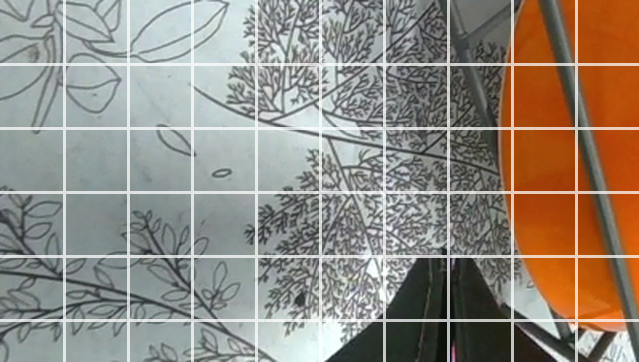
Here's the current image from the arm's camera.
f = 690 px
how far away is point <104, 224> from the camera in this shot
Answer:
Maybe 5.1 in.
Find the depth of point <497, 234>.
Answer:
Approximately 7.6 in.
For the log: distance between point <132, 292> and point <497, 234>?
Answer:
Somewhere around 4.1 in.
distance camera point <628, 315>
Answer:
Close to 5.7 in.
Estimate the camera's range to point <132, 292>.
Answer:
The depth is 5.3 in.
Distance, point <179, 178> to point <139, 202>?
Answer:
~0.3 in
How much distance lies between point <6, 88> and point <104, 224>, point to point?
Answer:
Just about 1.1 in.
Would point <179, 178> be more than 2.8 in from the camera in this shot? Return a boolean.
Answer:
true
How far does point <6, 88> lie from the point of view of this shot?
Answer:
Around 4.7 in.
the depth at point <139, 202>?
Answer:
Roughly 5.2 in from the viewpoint.
